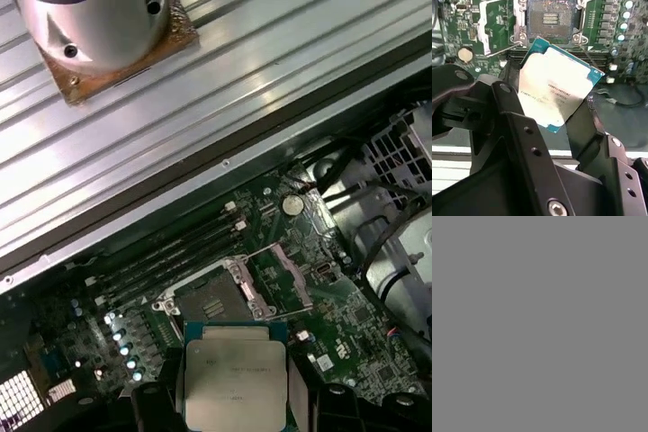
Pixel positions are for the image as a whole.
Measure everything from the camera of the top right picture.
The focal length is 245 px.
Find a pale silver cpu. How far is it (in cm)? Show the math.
Location: (557, 87)
Endpoints: (520, 69), (580, 103)
Span in pixels = √((580 - 520)² + (103 - 69)²) = 69 px
Actual span ≈ 4.3 cm
Distance = focal length · actual span / span in pixels = 245 · 4.3 / 69 = 15.3 cm
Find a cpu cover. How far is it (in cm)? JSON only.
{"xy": [496, 26], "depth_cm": 31.5}
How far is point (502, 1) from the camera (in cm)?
29.7
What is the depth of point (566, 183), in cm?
8.3
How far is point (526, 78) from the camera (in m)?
0.142
